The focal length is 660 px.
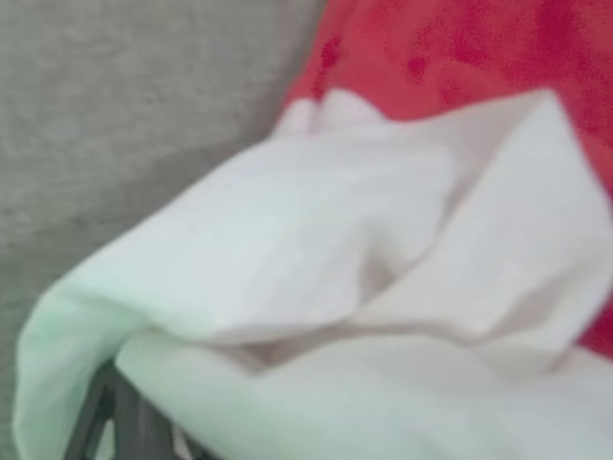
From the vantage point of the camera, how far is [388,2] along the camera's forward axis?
0.471ft

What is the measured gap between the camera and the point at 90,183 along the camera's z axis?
118 mm

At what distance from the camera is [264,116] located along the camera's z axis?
0.135 meters

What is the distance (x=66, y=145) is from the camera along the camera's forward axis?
118mm

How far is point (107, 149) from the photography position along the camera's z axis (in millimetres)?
121

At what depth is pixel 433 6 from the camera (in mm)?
148

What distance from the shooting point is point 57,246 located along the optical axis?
4.46 inches

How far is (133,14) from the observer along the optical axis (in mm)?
129

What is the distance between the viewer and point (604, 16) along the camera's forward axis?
6.48 inches

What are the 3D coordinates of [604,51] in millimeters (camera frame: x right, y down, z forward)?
(62, -38, 161)
